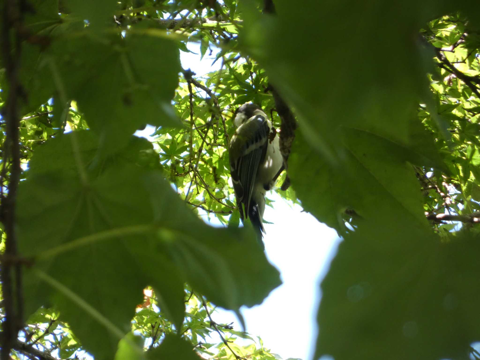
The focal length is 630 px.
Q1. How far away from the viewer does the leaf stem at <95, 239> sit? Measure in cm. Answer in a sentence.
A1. I'd say 28.9 cm.

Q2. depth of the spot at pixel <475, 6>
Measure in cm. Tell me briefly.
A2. About 28.2 cm.

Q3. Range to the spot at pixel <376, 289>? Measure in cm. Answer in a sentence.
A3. It's roughly 28.3 cm from the lens.

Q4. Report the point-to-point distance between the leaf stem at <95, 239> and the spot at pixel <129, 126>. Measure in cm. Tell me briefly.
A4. About 5.8 cm.

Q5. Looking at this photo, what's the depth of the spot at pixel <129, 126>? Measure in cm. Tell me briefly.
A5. About 30.8 cm from the camera.

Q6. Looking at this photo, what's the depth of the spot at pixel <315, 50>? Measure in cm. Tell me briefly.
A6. Around 27.7 cm.

